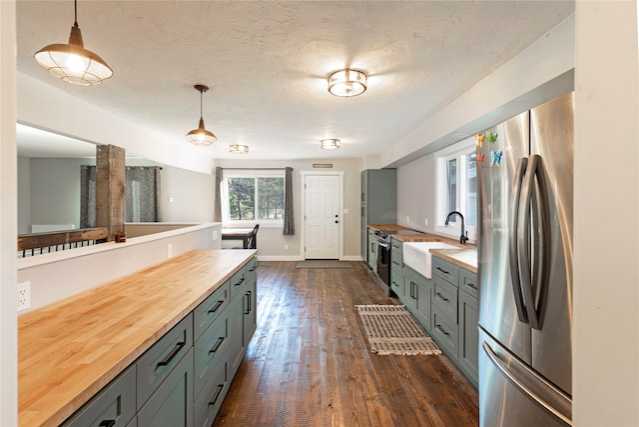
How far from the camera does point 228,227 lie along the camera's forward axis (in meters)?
6.93

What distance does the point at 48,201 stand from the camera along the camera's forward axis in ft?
20.1

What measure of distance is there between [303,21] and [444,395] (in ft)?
8.48

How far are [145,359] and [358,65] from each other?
217cm

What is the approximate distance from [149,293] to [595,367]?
5.90ft

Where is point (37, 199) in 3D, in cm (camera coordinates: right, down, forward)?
(-583, -29, 609)

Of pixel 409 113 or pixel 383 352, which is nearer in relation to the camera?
pixel 383 352

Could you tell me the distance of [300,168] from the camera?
698 cm

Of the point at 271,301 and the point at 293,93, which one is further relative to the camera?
the point at 271,301

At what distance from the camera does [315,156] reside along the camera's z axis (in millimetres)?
6531

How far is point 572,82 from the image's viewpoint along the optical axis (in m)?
1.72

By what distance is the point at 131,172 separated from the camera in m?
6.56

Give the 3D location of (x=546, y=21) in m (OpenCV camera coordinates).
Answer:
(1.25, -1.06, 1.63)

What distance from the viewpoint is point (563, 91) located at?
183cm

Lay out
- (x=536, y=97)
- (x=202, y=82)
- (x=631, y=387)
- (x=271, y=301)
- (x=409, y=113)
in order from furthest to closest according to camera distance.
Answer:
(x=271, y=301)
(x=409, y=113)
(x=202, y=82)
(x=536, y=97)
(x=631, y=387)

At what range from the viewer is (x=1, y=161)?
0.47 metres

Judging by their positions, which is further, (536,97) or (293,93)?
(293,93)

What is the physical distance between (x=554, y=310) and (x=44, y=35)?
119 inches

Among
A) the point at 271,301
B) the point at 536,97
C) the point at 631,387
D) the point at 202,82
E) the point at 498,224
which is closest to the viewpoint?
the point at 631,387

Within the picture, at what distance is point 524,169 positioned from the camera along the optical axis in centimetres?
129

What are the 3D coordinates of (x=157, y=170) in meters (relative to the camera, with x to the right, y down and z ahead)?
(-3.61, -0.96, 6.56)

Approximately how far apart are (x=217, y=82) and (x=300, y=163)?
4.50 m

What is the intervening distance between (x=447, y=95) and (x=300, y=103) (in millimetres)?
1428
